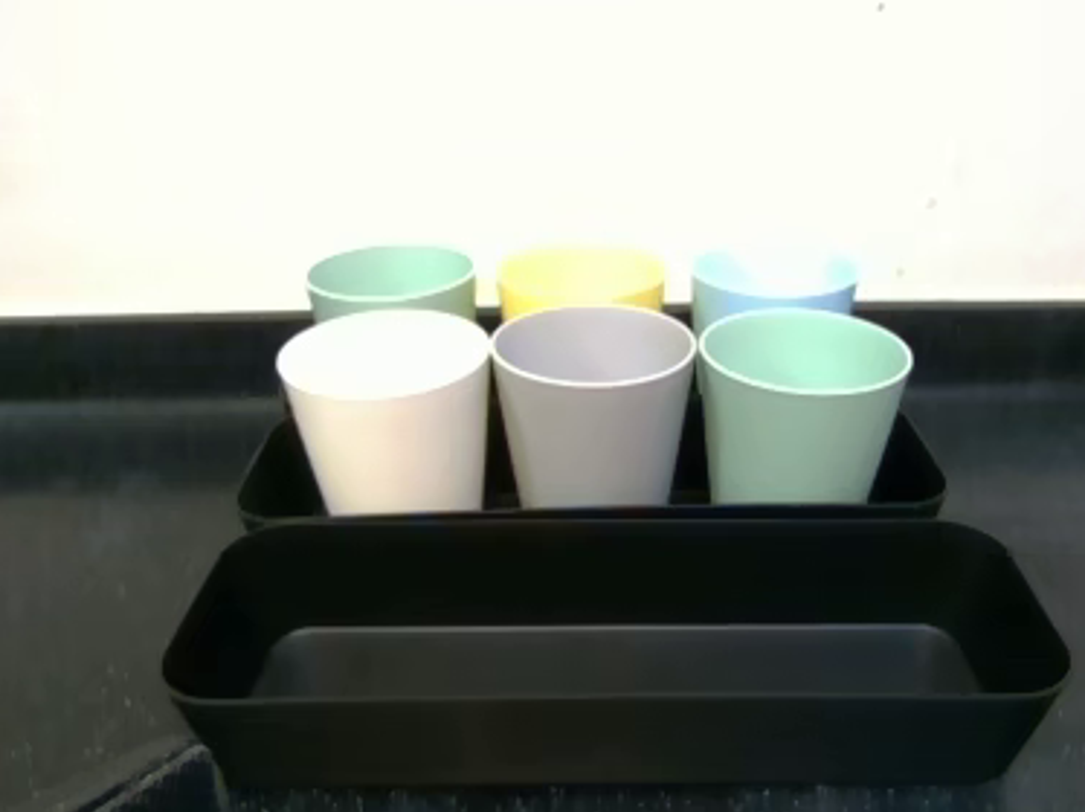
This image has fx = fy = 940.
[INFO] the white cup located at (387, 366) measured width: 2.5 in
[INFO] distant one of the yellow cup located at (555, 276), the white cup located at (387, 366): the yellow cup
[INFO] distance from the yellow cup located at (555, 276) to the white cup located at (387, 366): 4.5 in
